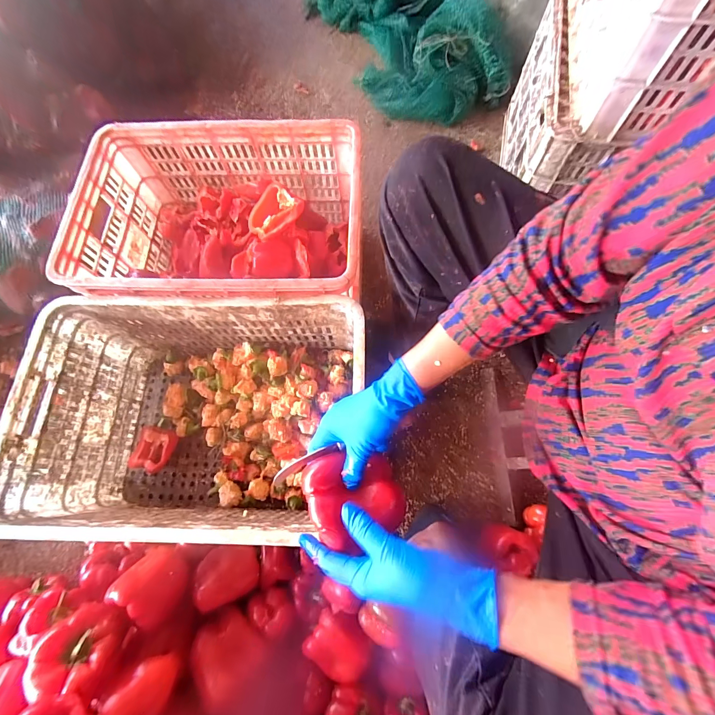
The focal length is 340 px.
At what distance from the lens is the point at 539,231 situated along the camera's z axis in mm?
303

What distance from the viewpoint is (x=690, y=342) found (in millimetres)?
219

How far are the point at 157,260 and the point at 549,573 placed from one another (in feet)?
3.108

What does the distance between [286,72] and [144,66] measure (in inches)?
16.74

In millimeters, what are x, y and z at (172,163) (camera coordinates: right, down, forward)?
(-394, -413, 727)

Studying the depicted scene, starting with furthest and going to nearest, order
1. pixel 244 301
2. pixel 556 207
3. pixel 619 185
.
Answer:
1. pixel 244 301
2. pixel 556 207
3. pixel 619 185

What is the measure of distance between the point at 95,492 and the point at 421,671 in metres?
0.642

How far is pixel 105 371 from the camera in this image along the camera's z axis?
2.208 feet

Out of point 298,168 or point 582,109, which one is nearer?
point 582,109

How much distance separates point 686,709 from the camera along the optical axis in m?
0.226

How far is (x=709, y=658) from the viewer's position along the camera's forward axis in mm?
232

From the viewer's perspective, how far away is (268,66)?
1114mm

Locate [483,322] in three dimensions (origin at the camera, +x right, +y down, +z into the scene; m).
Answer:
(0.120, -0.034, 0.328)

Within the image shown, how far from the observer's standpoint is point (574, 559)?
0.353 meters

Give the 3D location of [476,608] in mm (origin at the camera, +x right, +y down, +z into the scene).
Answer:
(98, 208, 284)

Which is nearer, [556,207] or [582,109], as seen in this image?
[556,207]

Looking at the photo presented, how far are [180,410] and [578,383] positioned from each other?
0.727 m

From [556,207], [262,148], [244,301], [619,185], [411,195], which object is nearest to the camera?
[619,185]

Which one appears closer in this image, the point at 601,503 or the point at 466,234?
the point at 601,503

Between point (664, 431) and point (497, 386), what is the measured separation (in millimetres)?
481

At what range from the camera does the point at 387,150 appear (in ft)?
3.303

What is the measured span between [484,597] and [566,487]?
0.172 meters

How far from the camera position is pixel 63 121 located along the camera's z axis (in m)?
0.847
